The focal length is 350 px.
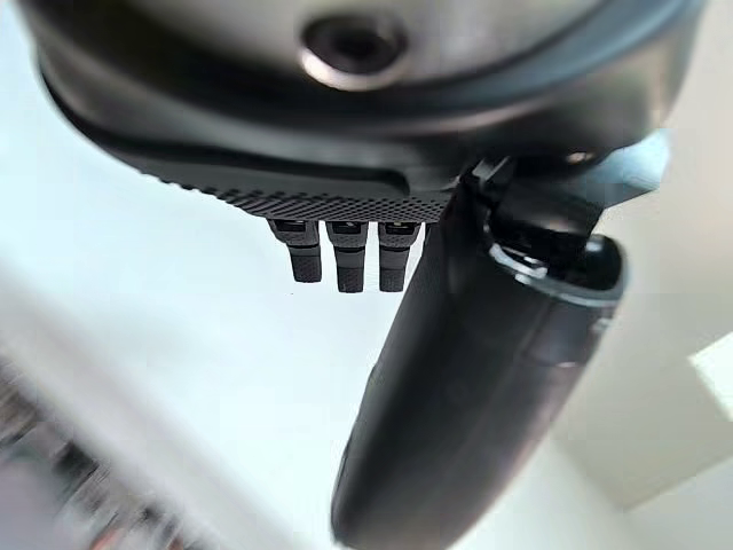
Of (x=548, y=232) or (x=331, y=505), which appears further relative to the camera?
(x=331, y=505)

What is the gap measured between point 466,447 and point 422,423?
0.011 metres

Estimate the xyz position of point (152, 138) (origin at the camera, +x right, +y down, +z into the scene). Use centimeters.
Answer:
(-4.0, -2.6, 6.1)

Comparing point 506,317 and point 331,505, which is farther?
point 331,505

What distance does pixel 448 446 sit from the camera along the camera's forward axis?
77 mm

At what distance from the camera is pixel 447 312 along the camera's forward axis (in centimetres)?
7.0

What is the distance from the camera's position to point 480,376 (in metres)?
0.069

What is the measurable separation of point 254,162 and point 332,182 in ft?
0.049

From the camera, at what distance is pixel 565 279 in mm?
64

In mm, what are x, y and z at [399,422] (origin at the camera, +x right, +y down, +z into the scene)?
(4, 32, 83)

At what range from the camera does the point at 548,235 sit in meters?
0.064

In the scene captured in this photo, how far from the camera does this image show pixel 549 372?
0.066m

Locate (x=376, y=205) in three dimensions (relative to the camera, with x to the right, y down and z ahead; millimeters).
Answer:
(-2, -20, 86)

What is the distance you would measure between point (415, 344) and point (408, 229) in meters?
0.102

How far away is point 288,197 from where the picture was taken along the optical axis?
0.262ft

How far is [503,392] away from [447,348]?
1.4 cm

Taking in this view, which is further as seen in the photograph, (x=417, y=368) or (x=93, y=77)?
(x=417, y=368)

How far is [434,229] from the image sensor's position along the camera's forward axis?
7.8 centimetres

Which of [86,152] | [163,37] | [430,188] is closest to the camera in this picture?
[163,37]

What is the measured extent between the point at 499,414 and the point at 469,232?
3.8 centimetres

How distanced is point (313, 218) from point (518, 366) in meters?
0.068

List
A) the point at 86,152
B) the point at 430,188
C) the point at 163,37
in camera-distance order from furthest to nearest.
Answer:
the point at 86,152
the point at 430,188
the point at 163,37

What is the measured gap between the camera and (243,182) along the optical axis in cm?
7.1
